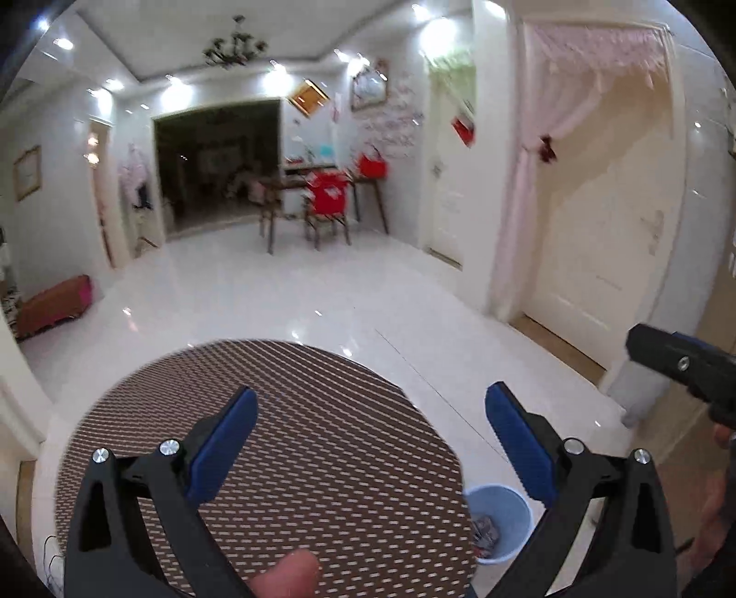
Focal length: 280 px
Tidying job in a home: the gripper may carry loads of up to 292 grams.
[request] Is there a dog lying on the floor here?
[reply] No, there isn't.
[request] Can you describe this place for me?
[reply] It's a bright room with a shiny white tiled floor, pale walls and many small ceiling lights. A round table with a brown patterned cover is in front, and a smaller table with a red-covered chair stands near the back. Pale doors line the right side, one with a pink curtain, and a wide dark opening leads to another room.
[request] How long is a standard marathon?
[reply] About 42.2 kilometres
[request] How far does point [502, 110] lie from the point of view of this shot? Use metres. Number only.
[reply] 1.19
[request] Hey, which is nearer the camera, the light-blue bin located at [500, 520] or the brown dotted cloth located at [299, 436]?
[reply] brown dotted cloth
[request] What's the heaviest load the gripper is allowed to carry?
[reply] 292 grams
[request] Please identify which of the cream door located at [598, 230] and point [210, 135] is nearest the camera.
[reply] cream door located at [598, 230]
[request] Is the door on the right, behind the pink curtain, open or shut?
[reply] It is shut.
